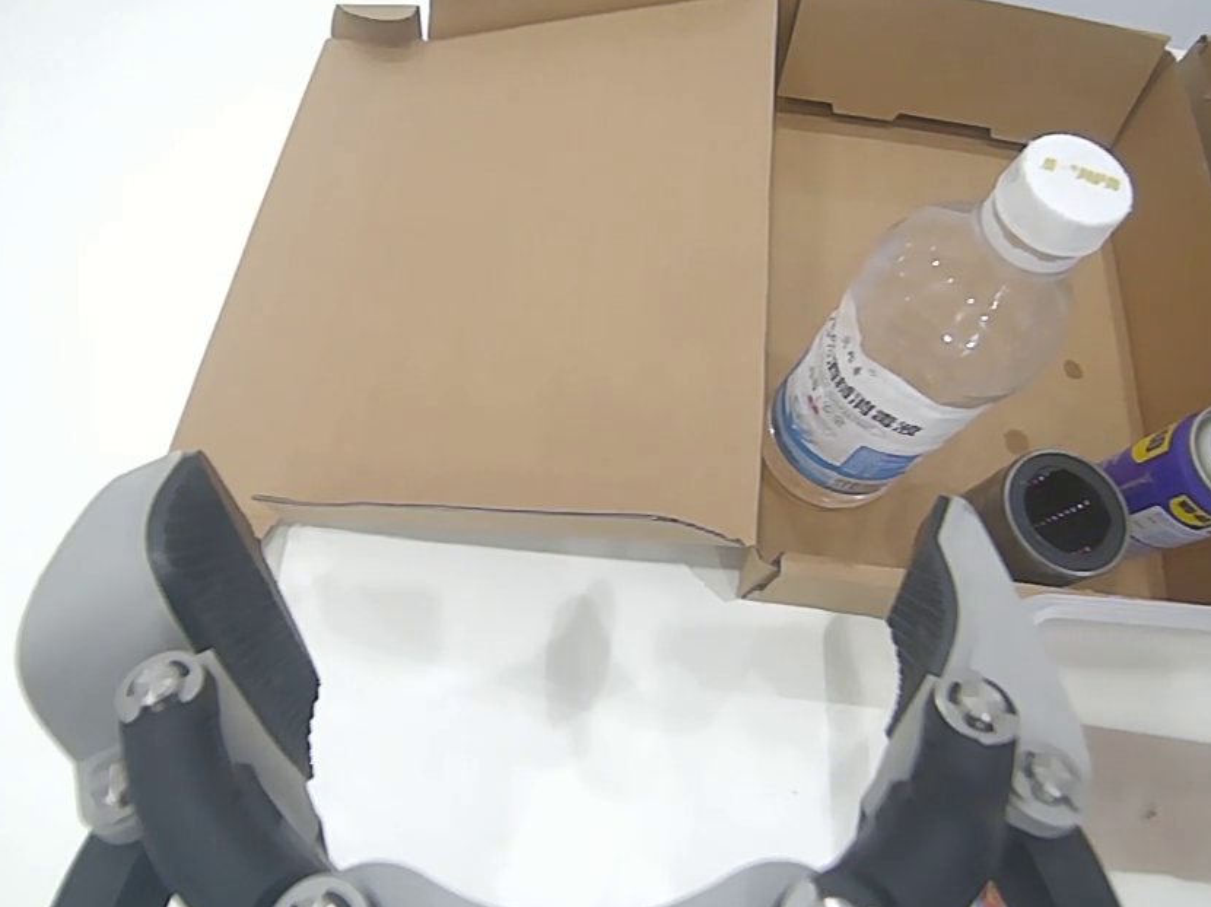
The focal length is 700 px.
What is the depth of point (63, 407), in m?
0.341
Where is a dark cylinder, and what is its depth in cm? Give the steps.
Location: (1052, 514)
Opposite edges: (1020, 457), (1091, 577)
Size in the image = sqrt((1091 - 1020)**2 + (577 - 457)**2) = 139 px
True size ~ 5.0 cm
Depth = focal length * true size / size in the image = 700 * 5.0 / 139 = 25.2 cm
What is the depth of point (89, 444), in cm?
33.4
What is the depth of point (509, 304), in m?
0.324
